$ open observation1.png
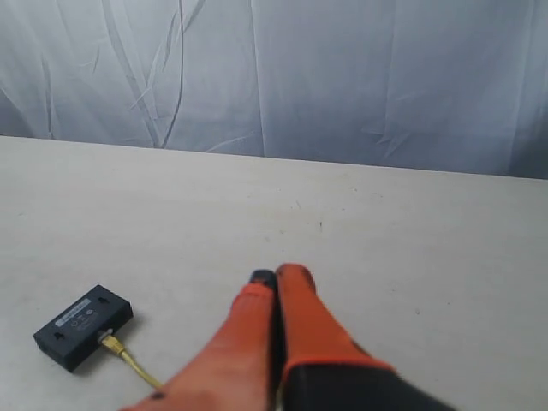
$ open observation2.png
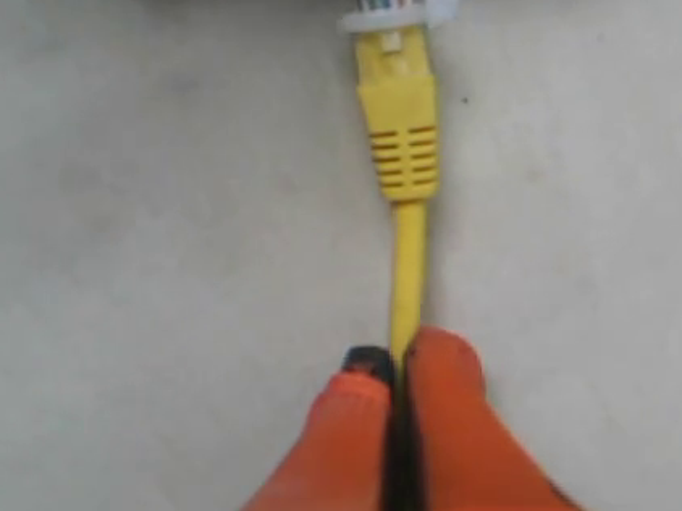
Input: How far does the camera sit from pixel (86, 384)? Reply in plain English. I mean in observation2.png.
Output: 13.9 centimeters, roughly.
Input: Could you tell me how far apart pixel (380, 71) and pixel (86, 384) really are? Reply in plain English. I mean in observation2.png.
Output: Close to 7.2 centimeters.
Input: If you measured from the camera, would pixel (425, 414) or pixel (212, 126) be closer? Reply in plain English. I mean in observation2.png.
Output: pixel (425, 414)
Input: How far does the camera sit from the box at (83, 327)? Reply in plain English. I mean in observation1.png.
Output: I'd say 43.8 centimeters.
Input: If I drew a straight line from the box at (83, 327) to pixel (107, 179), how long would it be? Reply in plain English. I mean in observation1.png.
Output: 35.9 centimeters
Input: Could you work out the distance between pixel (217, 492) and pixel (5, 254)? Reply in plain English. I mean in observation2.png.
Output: My estimate is 5.4 centimeters.
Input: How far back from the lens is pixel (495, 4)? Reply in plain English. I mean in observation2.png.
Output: About 12.9 centimeters.
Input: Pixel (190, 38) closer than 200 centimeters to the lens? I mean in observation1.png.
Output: yep
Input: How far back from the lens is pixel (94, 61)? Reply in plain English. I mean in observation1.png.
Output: Roughly 94.1 centimeters from the viewpoint.
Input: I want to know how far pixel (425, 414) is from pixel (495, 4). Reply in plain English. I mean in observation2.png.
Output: It's about 7.1 centimeters.
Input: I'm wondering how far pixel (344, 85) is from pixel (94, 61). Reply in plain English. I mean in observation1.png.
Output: About 55.5 centimeters.
